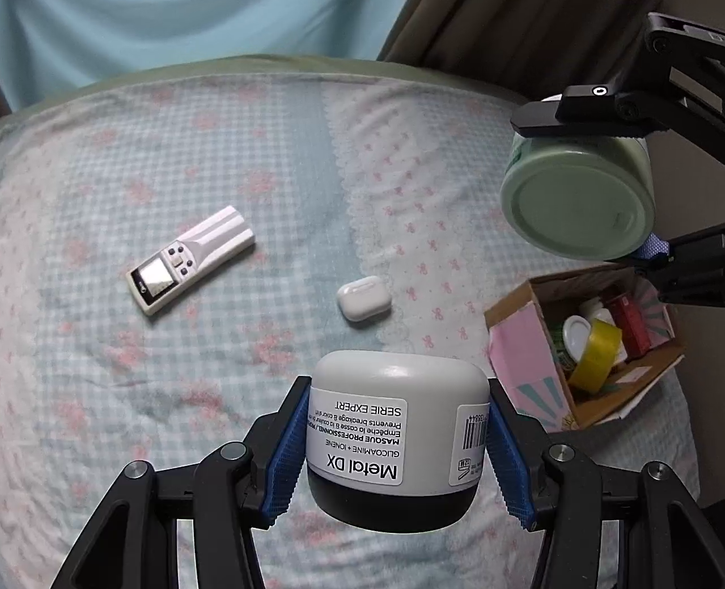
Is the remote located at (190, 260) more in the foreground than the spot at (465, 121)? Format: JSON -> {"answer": true}
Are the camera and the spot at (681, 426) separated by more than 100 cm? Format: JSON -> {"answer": false}
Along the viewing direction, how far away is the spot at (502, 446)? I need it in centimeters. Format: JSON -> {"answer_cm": 8}
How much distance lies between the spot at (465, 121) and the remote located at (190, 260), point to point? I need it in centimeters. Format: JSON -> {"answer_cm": 54}
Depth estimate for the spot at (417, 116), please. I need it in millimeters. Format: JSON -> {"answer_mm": 562}
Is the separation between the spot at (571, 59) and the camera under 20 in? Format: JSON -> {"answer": false}
